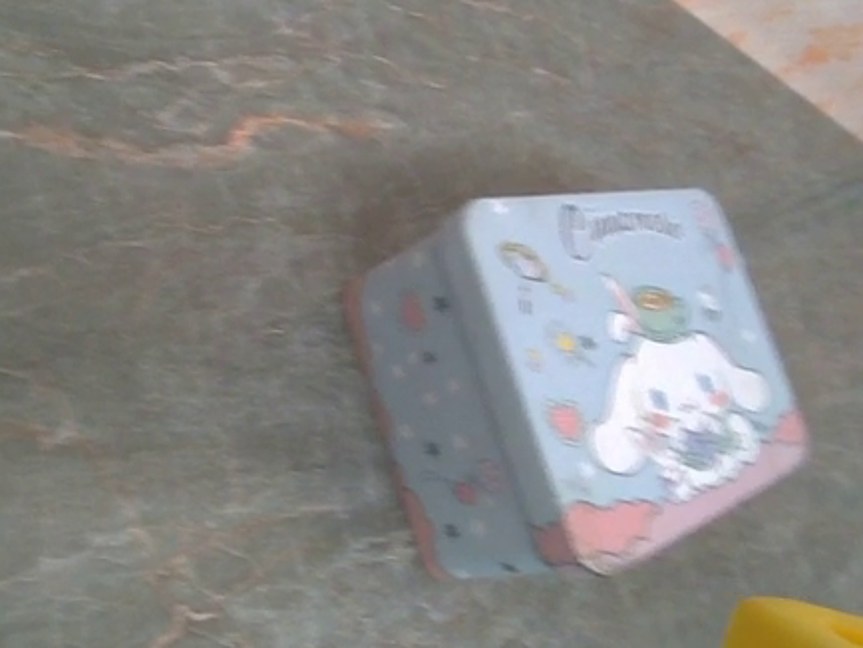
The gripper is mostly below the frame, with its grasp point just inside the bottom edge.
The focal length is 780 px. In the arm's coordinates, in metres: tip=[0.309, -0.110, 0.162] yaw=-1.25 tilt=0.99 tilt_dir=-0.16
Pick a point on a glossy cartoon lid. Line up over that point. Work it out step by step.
Glossy cartoon lid: at (629, 330)
Spot straight below the gripper: (12, 646)
Gap right in the image ≈ 0.187 m
Gap up in the image ≈ 0.109 m
Image right, in the arm's axes = (cos(yaw), sin(yaw)) = (cos(-1.25), sin(-1.25)) = (0.315, -0.949)
Image up, in the arm's axes = (-sin(yaw), cos(yaw)) = (0.949, 0.315)
Move = gap right · image right + gap up · image up = 0.187 · (0.315, -0.949) + 0.109 · (0.949, 0.315) = (0.162, -0.143) m
New position = tip + move = (0.309, -0.110) + (0.162, -0.143) = (0.471, -0.253) m
Length of the move = √(0.162² + (-0.143)²) = 0.216 m
Lined up before moving (within 0.02 m)? 0.216 ≥ 0.02, so no
